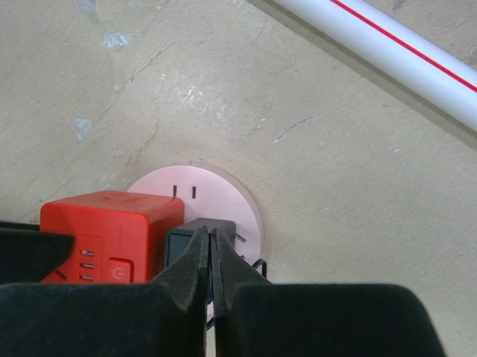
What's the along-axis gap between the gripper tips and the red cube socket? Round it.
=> 1 centimetre
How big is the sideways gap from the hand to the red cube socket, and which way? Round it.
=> 4 centimetres left
